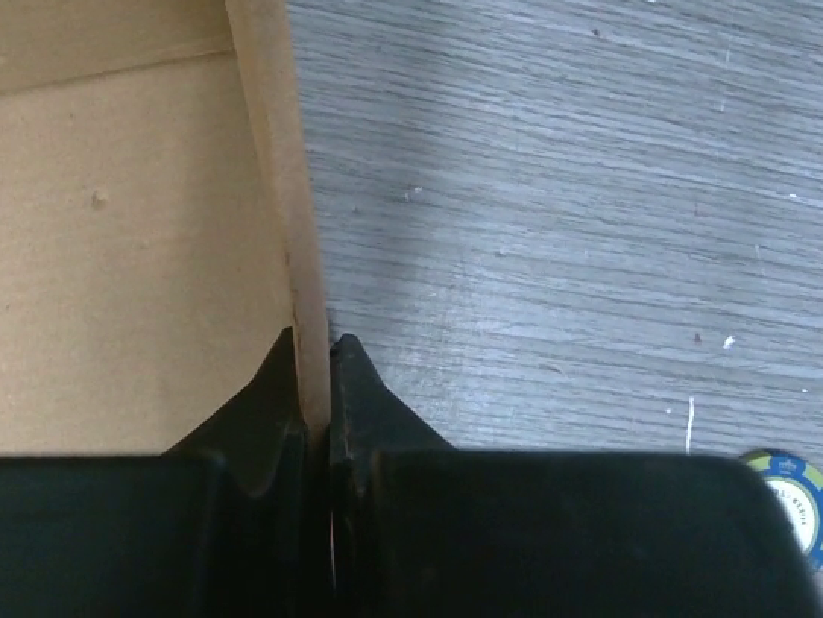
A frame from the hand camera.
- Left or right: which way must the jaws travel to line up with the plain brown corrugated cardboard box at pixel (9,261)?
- left
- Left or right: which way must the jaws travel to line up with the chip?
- right
